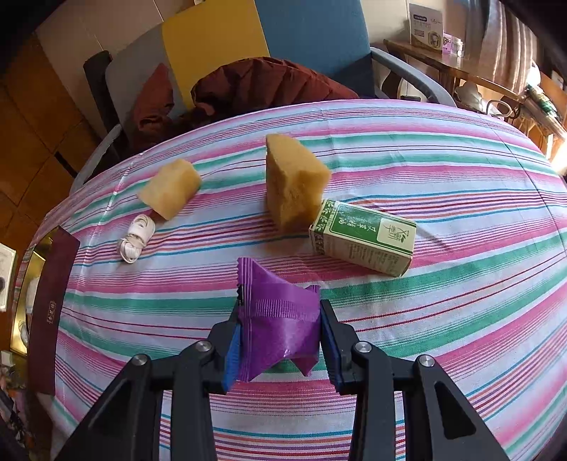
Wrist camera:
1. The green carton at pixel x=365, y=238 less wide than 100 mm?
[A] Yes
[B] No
[A] Yes
